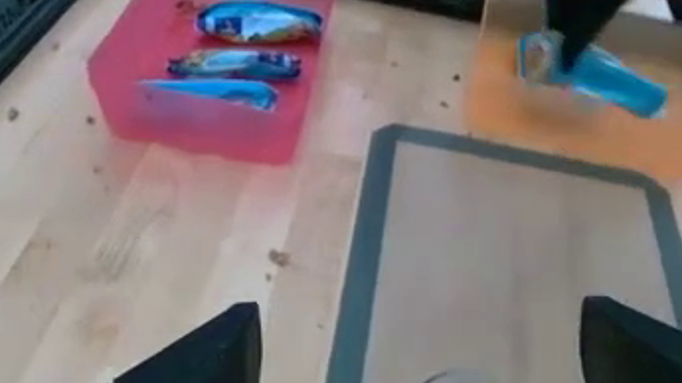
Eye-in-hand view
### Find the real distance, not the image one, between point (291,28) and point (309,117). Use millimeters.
119 millimeters

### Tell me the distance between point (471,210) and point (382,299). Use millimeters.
132 millimeters

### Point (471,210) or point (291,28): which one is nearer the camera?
Point (471,210)

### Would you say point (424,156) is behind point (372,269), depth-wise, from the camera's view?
Yes

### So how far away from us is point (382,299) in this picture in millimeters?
489 millimeters

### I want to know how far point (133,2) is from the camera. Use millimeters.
605 millimeters

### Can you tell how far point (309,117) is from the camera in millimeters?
626 millimeters

